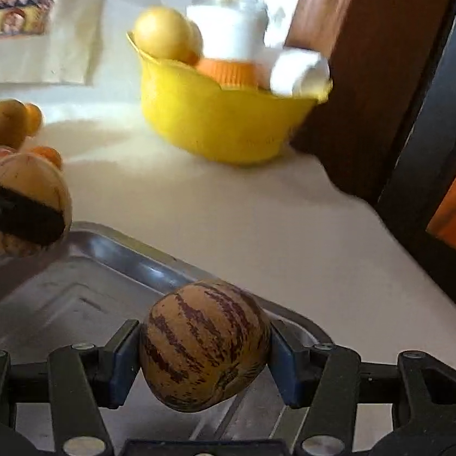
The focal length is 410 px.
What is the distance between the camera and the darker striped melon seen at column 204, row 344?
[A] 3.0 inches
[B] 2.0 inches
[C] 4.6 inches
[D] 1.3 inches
[C]
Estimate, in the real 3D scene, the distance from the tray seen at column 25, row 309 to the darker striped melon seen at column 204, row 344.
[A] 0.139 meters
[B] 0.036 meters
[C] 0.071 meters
[A]
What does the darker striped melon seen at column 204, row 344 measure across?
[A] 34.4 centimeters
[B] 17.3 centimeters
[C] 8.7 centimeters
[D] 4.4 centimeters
[D]
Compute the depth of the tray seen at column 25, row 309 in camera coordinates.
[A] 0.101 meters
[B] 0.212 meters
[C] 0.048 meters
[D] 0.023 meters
[B]
